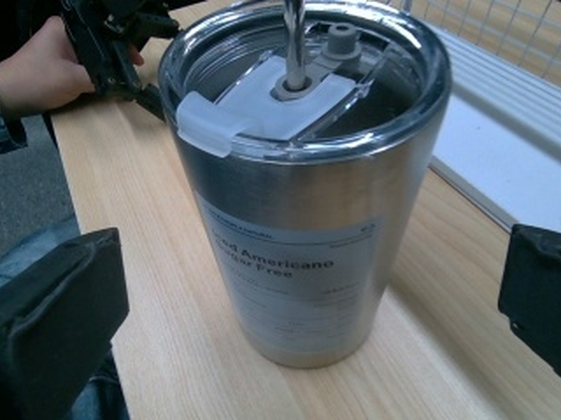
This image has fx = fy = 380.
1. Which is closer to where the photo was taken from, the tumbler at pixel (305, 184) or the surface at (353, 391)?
the tumbler at pixel (305, 184)
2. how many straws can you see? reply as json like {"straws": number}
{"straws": 1}
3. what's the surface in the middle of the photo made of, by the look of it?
light wood
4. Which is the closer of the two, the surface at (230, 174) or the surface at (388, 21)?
the surface at (230, 174)
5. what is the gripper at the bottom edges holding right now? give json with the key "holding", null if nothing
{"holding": null}
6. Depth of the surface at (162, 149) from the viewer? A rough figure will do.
about 33cm
